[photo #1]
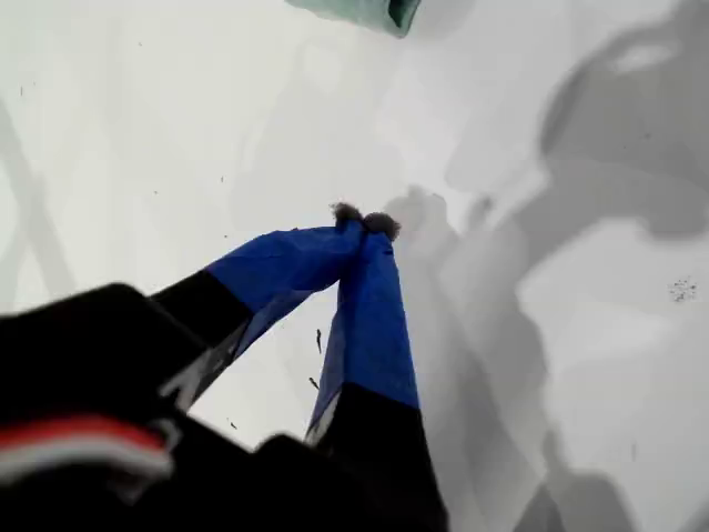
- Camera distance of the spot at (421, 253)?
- roughly 7.2 inches
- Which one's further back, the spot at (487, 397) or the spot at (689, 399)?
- the spot at (487, 397)
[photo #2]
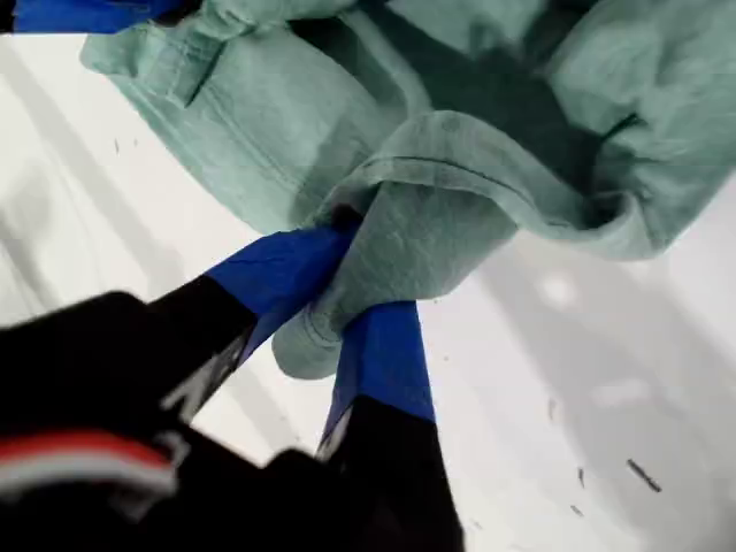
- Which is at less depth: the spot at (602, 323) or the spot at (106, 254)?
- the spot at (602, 323)
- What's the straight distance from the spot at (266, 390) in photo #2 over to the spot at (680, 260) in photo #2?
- roughly 9.2 inches
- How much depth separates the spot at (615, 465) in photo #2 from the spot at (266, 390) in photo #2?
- roughly 4.1 inches
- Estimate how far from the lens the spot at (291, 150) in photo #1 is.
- roughly 8.1 inches
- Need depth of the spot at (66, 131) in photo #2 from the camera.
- roughly 16.2 inches
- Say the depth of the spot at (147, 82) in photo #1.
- roughly 9.5 inches
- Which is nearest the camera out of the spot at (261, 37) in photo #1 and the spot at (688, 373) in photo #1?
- the spot at (688, 373) in photo #1
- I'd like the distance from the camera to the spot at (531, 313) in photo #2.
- roughly 8.9 inches
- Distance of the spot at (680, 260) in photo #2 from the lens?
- roughly 7.6 inches
